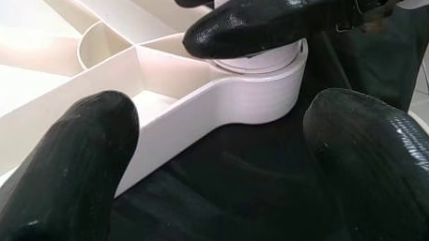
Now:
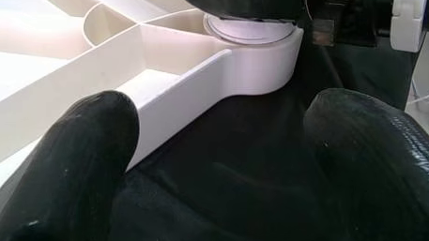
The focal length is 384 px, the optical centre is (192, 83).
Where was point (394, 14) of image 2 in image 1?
moved
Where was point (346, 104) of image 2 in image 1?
on the gripper
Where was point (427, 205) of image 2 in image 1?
on the gripper
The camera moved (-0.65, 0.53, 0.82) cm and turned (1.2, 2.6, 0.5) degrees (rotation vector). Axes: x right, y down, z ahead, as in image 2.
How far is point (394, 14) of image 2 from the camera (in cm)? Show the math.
In image 1: it moved, so can't triangulate
Estimated depth ≈ 12.3 cm
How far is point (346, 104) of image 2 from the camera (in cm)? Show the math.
In image 1: it moves with the camera, so can't triangulate
Estimated depth ≈ 8.2 cm
